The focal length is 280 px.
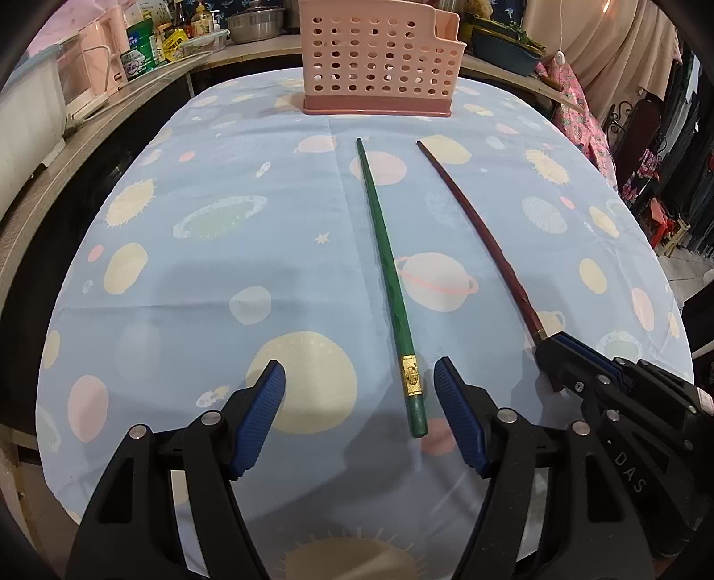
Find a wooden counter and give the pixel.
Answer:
[54, 178]

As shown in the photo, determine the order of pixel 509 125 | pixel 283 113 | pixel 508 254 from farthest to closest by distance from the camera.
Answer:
pixel 509 125 > pixel 283 113 > pixel 508 254

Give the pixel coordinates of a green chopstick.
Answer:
(388, 276)

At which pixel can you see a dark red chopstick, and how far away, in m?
(486,231), 0.178 m

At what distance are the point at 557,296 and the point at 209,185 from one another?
284 mm

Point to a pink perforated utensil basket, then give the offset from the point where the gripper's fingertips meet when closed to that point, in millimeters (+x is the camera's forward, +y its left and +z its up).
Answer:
[379,56], offset (81, -23, 280)

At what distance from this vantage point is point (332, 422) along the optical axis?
11.5 centimetres

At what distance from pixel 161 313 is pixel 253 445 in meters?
0.111

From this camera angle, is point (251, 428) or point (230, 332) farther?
point (230, 332)

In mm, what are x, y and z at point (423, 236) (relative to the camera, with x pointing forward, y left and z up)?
(174, -43, 35)

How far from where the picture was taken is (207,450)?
0.058m

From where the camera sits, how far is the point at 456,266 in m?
0.163

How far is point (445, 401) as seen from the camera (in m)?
0.101

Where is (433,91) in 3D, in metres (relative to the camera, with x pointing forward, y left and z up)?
(0.256, -0.091, 0.236)

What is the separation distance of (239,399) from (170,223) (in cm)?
16.5

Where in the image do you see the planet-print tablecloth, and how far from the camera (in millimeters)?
[200, 290], 146 millimeters

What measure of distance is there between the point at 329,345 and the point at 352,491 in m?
0.073

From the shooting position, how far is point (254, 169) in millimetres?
206

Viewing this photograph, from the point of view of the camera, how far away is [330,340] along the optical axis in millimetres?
136

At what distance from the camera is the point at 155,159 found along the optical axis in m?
0.226

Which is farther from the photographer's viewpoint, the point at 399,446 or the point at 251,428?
the point at 399,446

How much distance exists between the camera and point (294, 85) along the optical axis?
0.334 meters
